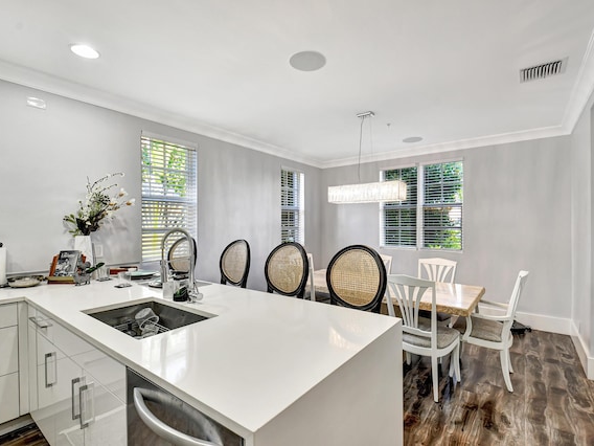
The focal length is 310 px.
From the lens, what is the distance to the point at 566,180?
147 inches

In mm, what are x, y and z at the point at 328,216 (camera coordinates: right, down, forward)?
(629, -132, 5958)

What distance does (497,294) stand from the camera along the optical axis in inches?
164

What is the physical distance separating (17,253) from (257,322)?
2385 mm

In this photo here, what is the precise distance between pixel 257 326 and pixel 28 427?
84.0 inches

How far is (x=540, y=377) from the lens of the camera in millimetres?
2659

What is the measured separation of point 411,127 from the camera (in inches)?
151

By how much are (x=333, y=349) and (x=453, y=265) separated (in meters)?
3.16

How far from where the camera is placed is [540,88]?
2.73m

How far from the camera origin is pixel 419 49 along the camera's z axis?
2.15 meters

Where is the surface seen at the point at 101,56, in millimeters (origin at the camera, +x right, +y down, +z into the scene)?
(-1438, -1235, 2350)

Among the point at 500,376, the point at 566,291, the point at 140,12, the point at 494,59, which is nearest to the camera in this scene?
the point at 140,12

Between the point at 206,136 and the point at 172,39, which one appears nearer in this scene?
the point at 172,39

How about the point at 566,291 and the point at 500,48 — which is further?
the point at 566,291

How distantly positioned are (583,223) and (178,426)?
3.97 metres

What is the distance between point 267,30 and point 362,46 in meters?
0.66

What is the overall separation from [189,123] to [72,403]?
10.1 ft

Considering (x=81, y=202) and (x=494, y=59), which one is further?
(x=81, y=202)

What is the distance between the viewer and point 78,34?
209 centimetres

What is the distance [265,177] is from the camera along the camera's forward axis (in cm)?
482

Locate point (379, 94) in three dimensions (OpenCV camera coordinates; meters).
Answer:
(0.79, -1.23, 2.93)

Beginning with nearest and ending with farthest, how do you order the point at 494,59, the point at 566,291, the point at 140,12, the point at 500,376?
the point at 140,12
the point at 494,59
the point at 500,376
the point at 566,291

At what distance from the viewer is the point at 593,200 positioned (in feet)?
8.75
